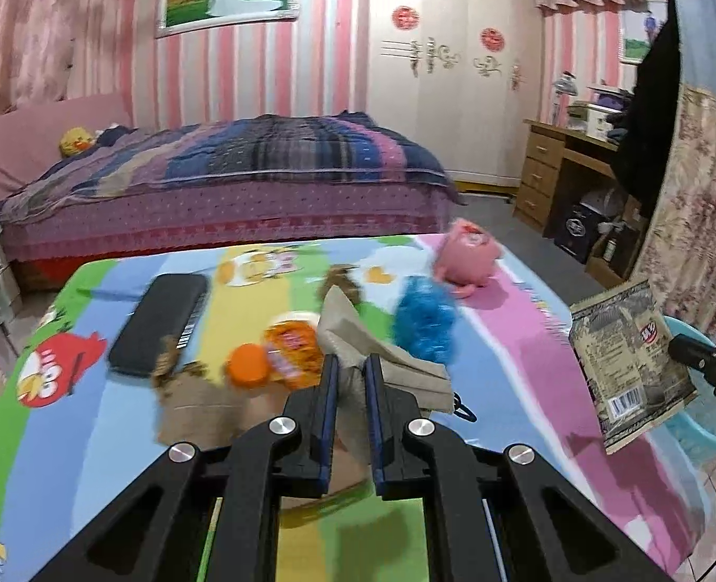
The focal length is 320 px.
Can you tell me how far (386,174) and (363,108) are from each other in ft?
5.407

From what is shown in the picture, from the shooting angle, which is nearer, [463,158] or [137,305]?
[137,305]

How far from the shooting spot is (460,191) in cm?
258.4

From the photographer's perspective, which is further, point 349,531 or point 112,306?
point 112,306

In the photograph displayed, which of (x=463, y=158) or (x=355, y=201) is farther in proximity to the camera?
(x=463, y=158)

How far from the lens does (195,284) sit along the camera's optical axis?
0.348m

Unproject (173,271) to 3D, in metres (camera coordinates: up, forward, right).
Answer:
(0.025, 0.391, -0.250)

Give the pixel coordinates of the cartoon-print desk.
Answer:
(88, 413)

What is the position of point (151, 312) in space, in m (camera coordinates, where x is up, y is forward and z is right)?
(-0.024, 0.303, -0.224)

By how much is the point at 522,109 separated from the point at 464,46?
0.753m

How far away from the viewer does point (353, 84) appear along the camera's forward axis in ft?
8.282

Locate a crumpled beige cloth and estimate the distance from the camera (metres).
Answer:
(406, 374), 0.145 metres

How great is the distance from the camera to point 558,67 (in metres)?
1.887

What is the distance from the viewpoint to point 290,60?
7.562 ft

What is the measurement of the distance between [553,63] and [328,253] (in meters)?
2.992

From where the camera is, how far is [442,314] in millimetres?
297

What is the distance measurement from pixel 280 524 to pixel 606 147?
192.8 cm

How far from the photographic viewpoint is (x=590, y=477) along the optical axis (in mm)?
180

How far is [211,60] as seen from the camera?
2146mm
